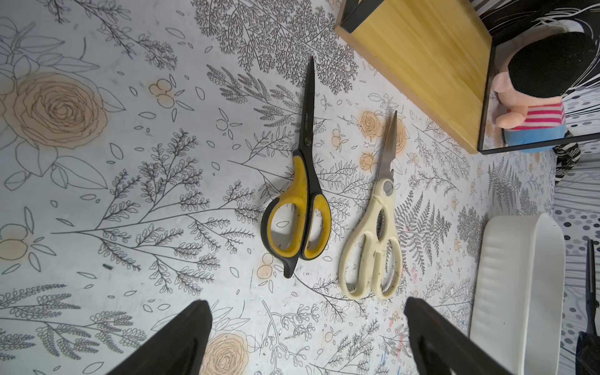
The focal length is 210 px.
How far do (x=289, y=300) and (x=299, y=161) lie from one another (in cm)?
11.2

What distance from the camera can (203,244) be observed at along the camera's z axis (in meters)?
0.150

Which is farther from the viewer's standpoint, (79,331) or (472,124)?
(472,124)

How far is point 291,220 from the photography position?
0.184 meters

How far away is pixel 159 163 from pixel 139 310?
0.285 feet

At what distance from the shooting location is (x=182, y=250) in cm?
14.4

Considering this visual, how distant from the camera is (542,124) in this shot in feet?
1.152

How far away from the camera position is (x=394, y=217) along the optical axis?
250 mm

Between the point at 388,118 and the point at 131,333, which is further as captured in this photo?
the point at 388,118

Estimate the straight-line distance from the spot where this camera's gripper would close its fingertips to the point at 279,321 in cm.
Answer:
10.1

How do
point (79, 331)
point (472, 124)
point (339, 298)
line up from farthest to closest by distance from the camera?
point (472, 124) > point (339, 298) > point (79, 331)

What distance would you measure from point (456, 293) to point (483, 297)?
5.2 centimetres

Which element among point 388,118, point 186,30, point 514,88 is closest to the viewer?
point 186,30

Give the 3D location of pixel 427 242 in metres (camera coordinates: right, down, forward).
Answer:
(0.164, 0.067, 0.280)

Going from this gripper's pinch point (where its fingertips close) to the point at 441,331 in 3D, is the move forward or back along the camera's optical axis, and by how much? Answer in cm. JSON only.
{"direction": "back", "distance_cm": 2.4}

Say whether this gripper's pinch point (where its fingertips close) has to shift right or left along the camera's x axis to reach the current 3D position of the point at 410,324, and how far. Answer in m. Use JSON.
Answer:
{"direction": "right", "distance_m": 0.045}

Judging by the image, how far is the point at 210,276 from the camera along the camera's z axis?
0.498 feet

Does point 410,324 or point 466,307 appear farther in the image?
point 466,307

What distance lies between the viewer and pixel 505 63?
349 millimetres

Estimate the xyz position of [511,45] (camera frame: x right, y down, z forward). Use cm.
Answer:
(35.0, -22.6, 35.5)

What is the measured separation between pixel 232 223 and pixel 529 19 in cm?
51.3

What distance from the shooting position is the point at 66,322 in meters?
0.116

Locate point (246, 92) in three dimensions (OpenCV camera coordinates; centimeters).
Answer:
(-4.4, -7.0, 16.5)

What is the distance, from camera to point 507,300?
0.988 ft

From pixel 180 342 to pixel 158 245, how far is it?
0.081 m

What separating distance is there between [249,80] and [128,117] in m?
0.085

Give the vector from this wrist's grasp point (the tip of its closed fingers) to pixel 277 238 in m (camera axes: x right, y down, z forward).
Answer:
(-0.022, -0.011, 0.082)
